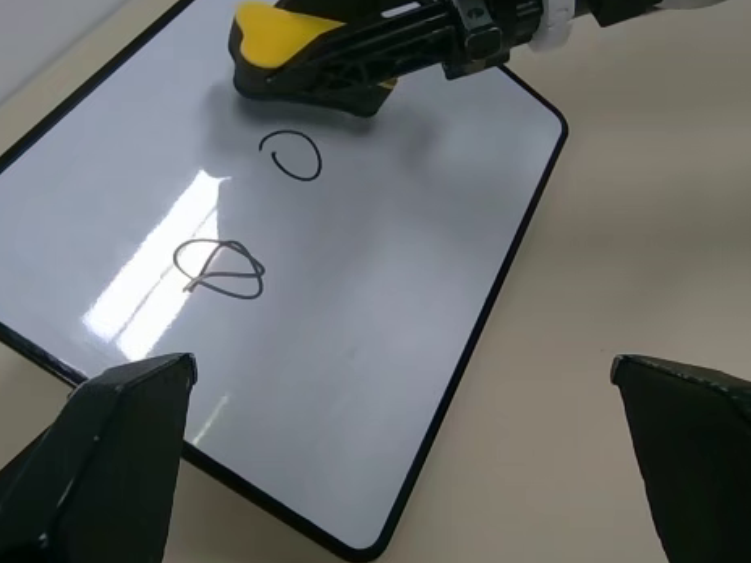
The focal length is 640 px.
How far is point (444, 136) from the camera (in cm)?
31.4
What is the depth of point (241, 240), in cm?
25.1
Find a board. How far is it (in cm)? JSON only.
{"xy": [371, 335], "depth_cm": 26.1}
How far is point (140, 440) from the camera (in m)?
0.080
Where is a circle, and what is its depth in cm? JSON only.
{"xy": [292, 156], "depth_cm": 27.3}
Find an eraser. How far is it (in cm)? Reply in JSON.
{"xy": [282, 46], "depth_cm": 25.1}
